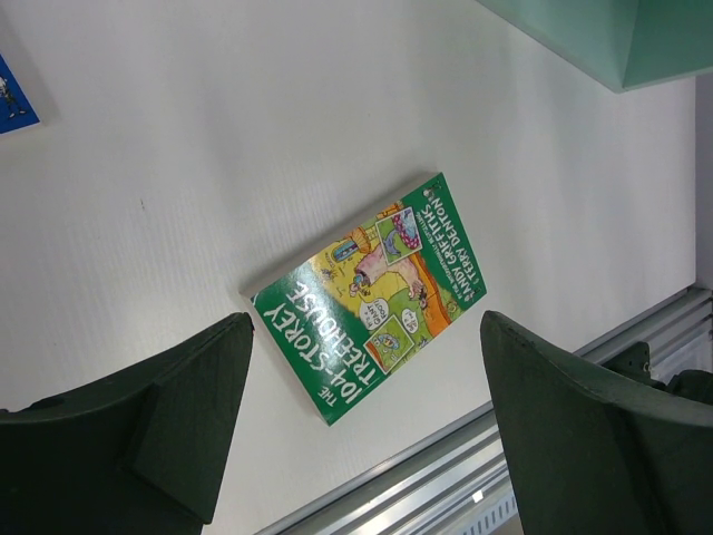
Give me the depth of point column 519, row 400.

11.0 cm.

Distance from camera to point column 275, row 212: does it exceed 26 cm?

Yes.

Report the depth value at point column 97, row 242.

27.5 cm.

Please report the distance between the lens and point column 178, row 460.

9.3 cm.

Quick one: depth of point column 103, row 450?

6.7 cm.

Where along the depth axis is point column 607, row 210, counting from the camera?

54.9 cm.

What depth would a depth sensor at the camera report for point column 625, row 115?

54.4 cm.

